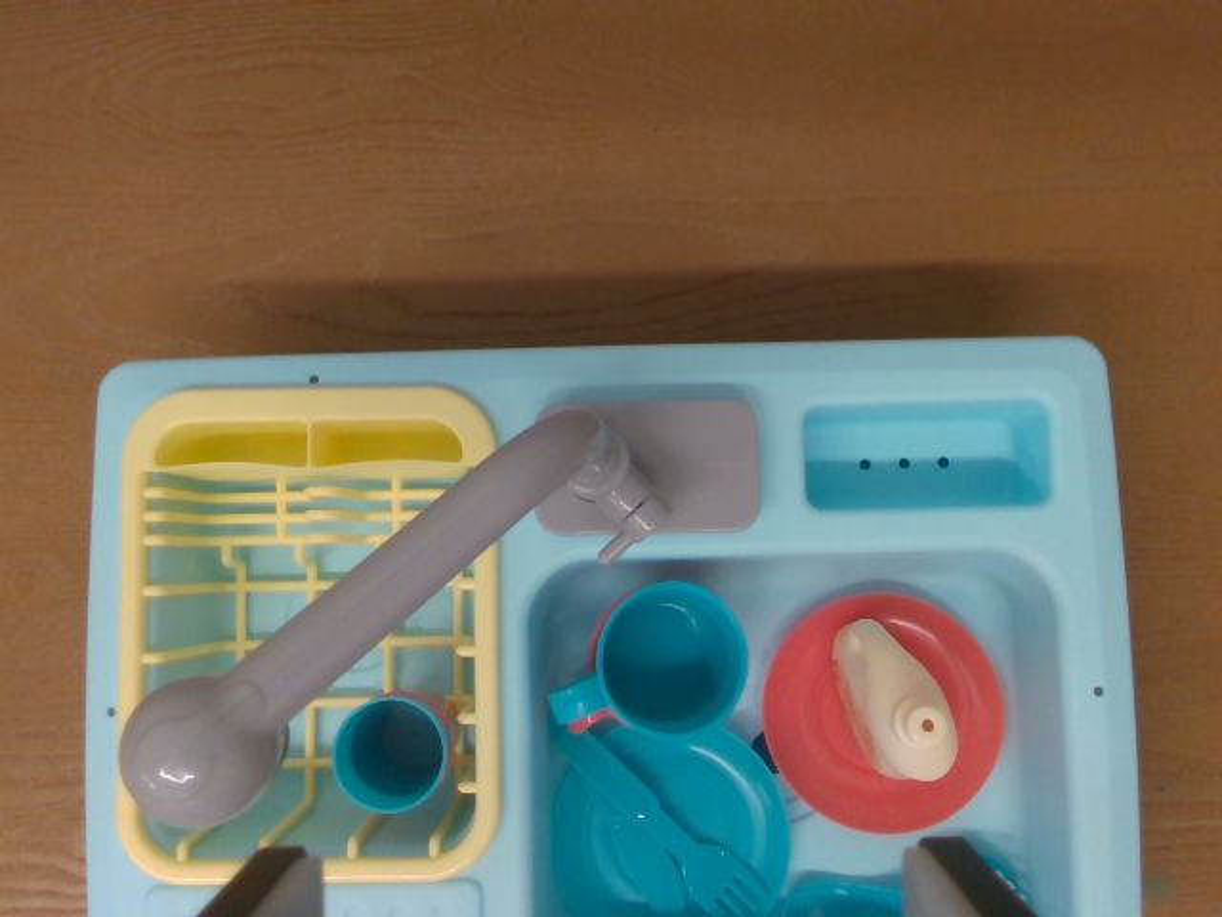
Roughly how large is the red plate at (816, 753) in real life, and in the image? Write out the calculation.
Real size: about 9.8 cm
Edge pixels: (764, 713), (1003, 713)
Size in pixels = 1003 - 764 = 239 px
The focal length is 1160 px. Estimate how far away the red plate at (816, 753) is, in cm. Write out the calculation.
Distance from the camera = focal length * real size / size in pixels = 1160 * 9.8 / 239 = 47.6 cm
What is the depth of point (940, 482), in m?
0.486
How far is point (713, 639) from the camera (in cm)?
46.6
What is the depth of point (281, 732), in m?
0.259
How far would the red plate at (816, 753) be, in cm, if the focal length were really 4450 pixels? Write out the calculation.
Distance from the camera = focal length * real size / size in pixels = 4450 * 9.8 / 239 = 182.5 cm
